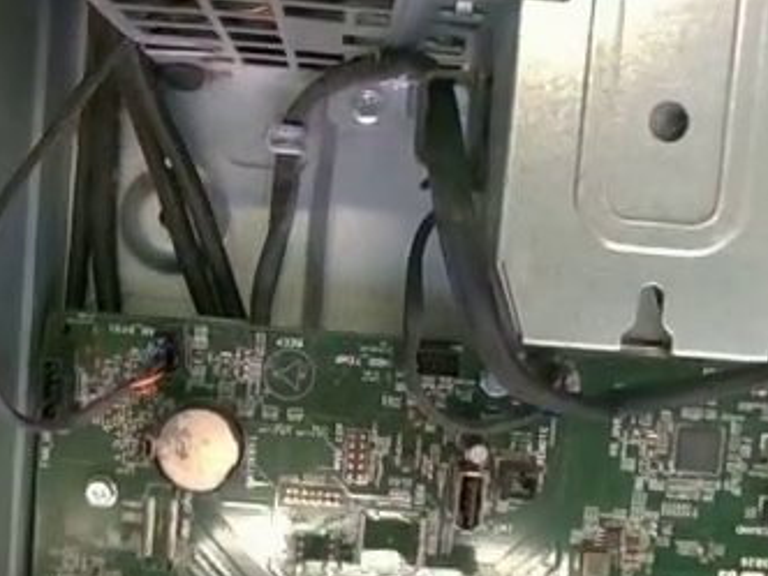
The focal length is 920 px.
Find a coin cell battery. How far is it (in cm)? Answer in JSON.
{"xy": [200, 445], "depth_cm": 22.2}
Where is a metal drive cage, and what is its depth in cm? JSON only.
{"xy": [662, 89], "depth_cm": 14.0}
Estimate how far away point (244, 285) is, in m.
0.240
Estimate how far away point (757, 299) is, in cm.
14.3
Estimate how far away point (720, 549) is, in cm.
23.2
